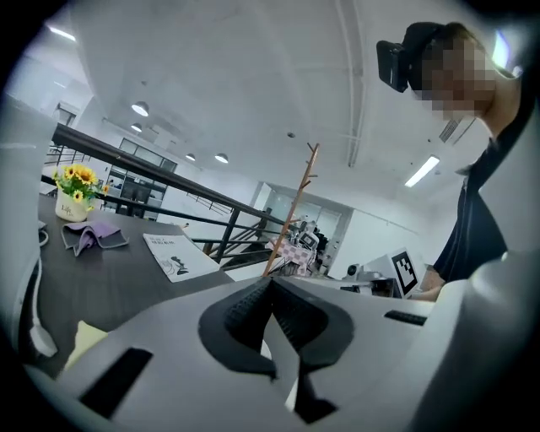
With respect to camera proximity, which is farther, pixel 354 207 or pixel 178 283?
pixel 354 207

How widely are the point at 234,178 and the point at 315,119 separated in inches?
139.52

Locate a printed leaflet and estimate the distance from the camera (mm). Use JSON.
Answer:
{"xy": [177, 256], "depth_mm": 355}

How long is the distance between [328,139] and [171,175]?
3.577 metres

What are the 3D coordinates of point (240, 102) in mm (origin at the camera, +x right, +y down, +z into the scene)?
(-727, -2820, 2517)

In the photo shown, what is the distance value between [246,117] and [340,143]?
8.571ft

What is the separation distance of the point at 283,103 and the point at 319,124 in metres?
0.959

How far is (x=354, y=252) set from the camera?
3043 millimetres

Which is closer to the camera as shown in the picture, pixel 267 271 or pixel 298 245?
pixel 267 271

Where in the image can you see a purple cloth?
(92, 234)

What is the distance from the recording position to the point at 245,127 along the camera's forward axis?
11.272ft

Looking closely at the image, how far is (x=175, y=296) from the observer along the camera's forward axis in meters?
0.222

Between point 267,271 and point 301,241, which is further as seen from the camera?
point 301,241

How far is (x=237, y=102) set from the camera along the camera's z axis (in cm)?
252.7

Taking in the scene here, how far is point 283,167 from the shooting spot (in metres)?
4.165

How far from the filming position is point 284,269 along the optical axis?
275.4 cm

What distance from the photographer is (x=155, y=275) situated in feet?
0.793

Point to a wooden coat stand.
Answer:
(290, 211)

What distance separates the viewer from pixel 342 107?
182.4cm

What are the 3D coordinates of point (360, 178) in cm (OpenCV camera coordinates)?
(268.8, -109.9, 321.5)
